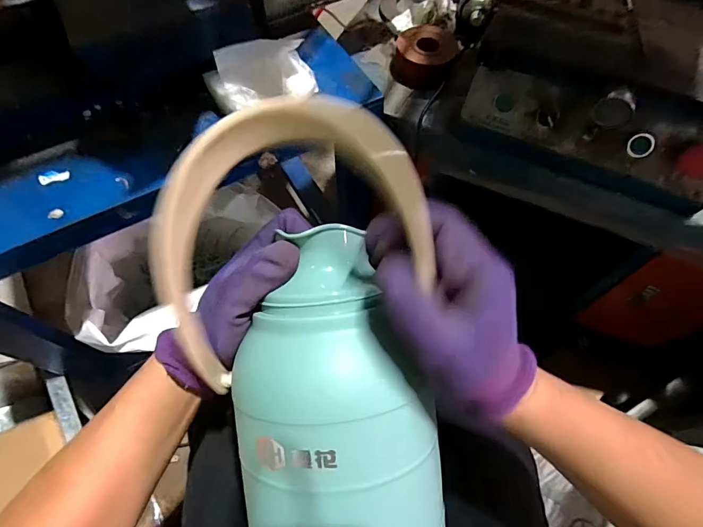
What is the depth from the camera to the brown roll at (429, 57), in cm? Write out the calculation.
Edge pixels: (393, 54), (458, 54)
Physical size parallel to the image plane: about 10.9 cm
Size in the image = 458 - 393 = 65 px
Focal length: about 400 px
Distance from the camera = focal length * physical size / size in the image = 400 * 10.9 / 65 = 67.1 cm
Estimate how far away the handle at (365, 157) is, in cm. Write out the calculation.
Edge pixels: (155, 293), (415, 166)
Physical size parallel to the image plane: about 16.6 cm
Size in the image = sqrt((415 - 155)^2 + (293 - 166)^2) = 289 px
Distance from the camera = focal length * physical size / size in the image = 400 * 16.6 / 289 = 23.0 cm
